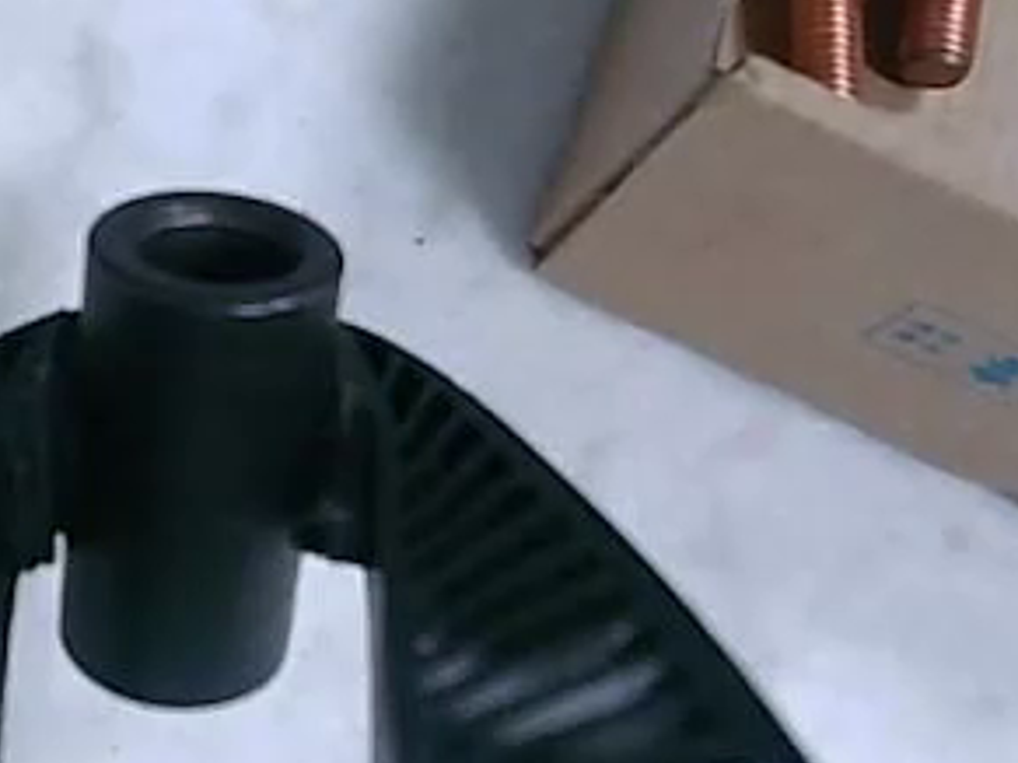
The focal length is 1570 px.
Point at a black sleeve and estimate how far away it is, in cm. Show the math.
Pixel: (204, 491)
Endpoints: (215, 194), (215, 705)
Size in pixels = 705 - 194 = 511 px
Physical size ≈ 4.1 cm
Depth = focal length · physical size / size in pixels = 1570 · 4.1 / 511 = 12.6 cm
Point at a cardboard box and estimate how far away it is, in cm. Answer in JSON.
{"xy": [946, 267], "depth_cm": 15.1}
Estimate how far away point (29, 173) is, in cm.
18.5
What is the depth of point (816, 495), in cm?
18.4
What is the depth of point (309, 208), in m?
0.189
